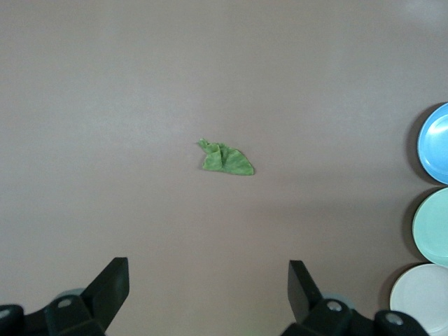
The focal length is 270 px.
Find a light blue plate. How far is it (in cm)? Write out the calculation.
Position in the image: (432, 138)
Opposite edges: (432, 113), (432, 177)
Span in the image = 177 − 113 = 64 px
Actual span ≈ 14.9 cm
Distance from the camera = focal length × actual span ÷ span in the image = 270 × 14.9 ÷ 64 = 62.9 cm
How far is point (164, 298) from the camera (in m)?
0.683
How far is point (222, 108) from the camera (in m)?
0.634
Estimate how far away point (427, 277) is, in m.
0.666
